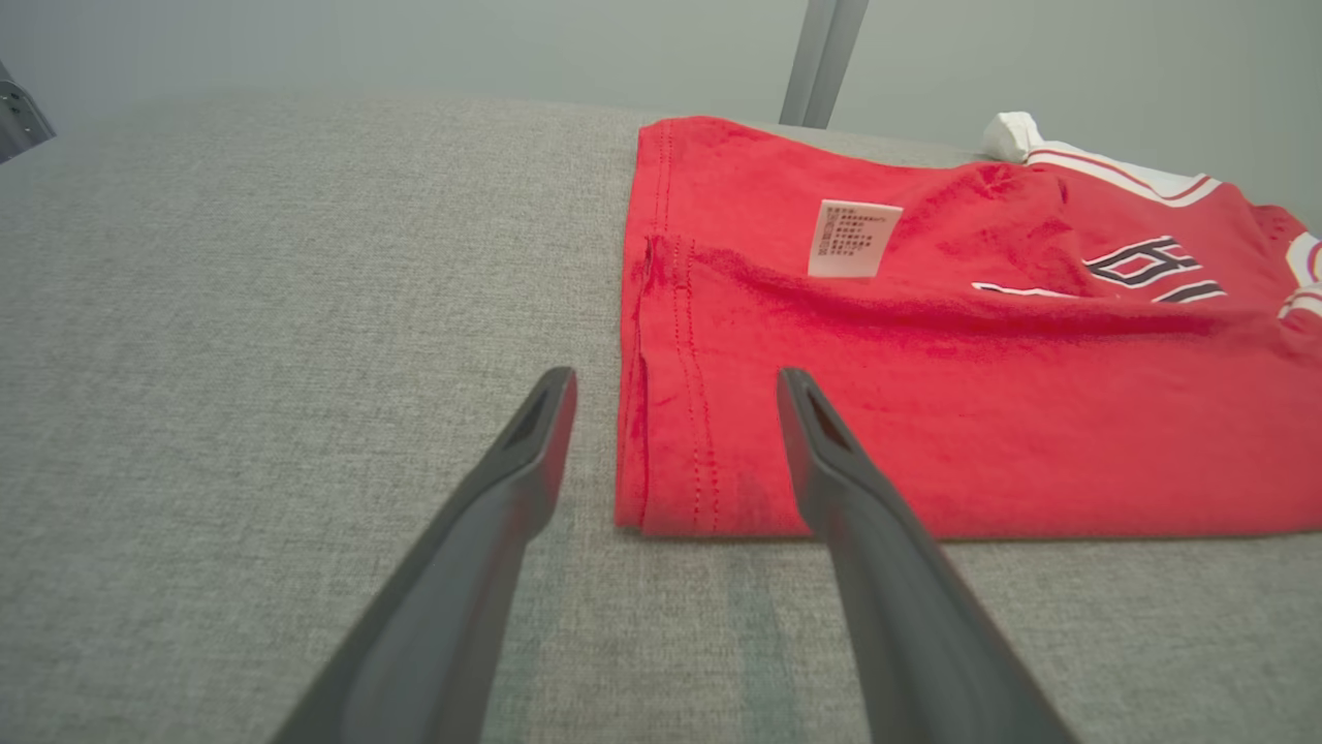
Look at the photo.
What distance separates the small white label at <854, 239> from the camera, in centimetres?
18 centimetres
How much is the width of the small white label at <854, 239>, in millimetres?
26 millimetres
